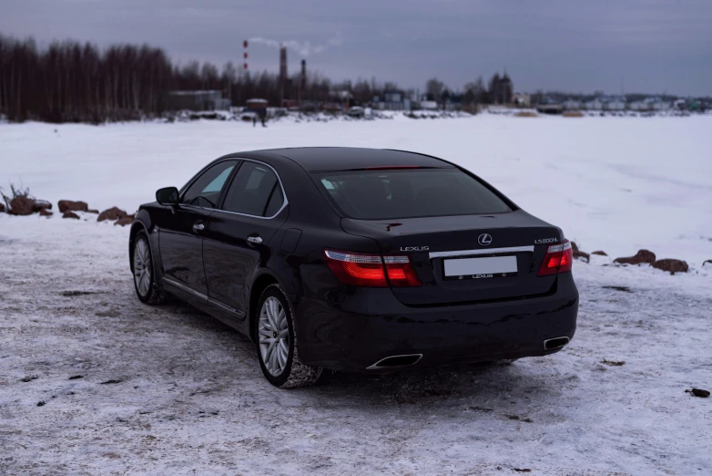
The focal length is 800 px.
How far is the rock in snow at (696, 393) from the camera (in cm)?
527.7
